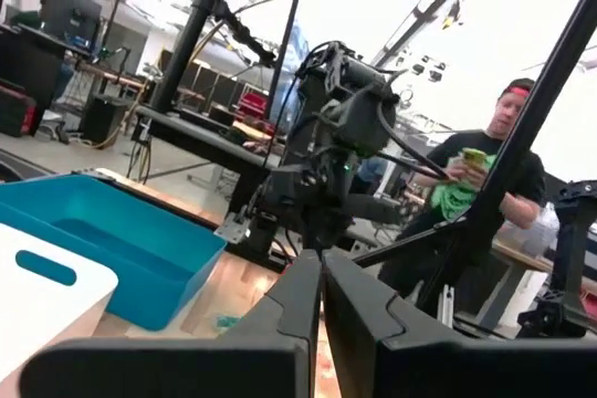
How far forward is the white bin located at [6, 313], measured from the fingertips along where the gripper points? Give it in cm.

16.3 cm.

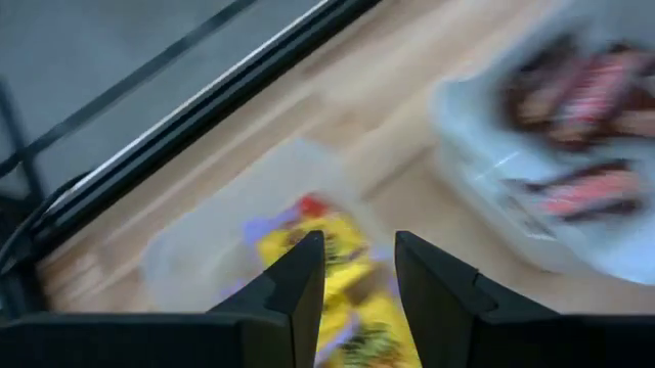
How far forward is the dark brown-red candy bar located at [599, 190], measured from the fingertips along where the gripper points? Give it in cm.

9.6 cm.

